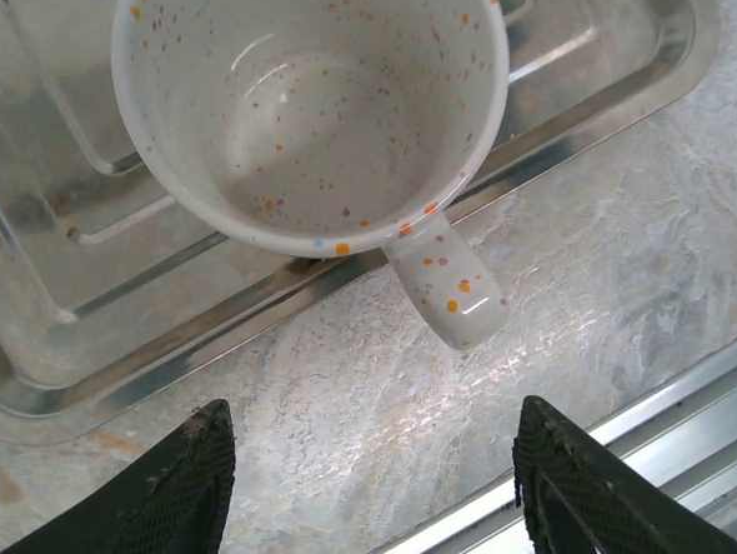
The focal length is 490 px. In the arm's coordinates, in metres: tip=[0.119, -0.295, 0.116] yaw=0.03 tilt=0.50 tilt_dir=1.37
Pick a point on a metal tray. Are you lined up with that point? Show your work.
Metal tray: at (620, 66)
Where the gripper would land: (341, 337)
Error right in the image ≈ 0.125 m
Error up in the image ≈ 0.116 m
Image right, in the arm's axes = (cos(yaw), sin(yaw)) = (cos(0.03), sin(0.03)) = (1.000, 0.030)
Image up, in the arm's axes = (-sin(yaw), cos(yaw)) = (-0.030, 1.000)
Move = error right * image right + error up * image up = 0.125 * (1.000, 0.030) + 0.116 * (-0.030, 1.000) = (0.122, 0.120) m
Goal = tip + move = (0.119, -0.295) + (0.122, 0.120) = (0.241, -0.175) m
Length of the move = sqrt(0.122^2 + 0.120^2) = 0.171 m
Lined up (within 0.02 m)? 0.171 >= 0.02, so no
